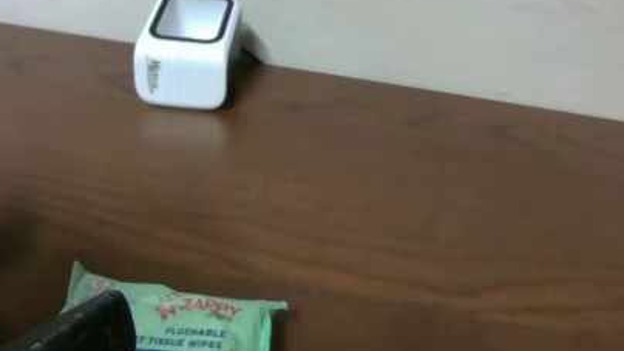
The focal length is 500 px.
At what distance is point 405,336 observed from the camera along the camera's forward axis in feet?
0.960

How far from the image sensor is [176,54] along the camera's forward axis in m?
0.484

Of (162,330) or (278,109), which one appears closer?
(162,330)

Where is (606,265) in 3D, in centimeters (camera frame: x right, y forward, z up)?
(21.7, 34.7, -6.7)

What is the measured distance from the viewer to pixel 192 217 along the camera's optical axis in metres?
0.377

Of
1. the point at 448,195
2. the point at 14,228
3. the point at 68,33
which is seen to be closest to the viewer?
the point at 14,228

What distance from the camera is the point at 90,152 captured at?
44.1cm

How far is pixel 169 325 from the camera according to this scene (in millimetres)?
258

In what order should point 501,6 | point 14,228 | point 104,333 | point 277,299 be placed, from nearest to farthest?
point 104,333
point 277,299
point 14,228
point 501,6

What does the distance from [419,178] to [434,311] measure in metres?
0.150

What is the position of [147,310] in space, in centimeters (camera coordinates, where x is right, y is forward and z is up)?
(-8.1, 26.8, -6.7)

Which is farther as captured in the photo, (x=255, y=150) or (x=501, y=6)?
(x=501, y=6)

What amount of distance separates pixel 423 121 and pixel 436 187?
4.85 inches

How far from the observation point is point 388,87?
591 mm

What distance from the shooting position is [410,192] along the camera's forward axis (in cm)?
41.5

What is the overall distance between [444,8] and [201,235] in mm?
367

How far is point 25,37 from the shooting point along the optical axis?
64.0cm

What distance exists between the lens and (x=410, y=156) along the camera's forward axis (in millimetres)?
463

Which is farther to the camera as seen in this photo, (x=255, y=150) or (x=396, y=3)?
(x=396, y=3)

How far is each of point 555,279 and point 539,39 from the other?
1.038 ft

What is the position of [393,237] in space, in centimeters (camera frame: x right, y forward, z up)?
(6.0, 36.6, -4.5)

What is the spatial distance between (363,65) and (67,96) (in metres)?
0.315

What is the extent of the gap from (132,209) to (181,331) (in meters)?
0.152
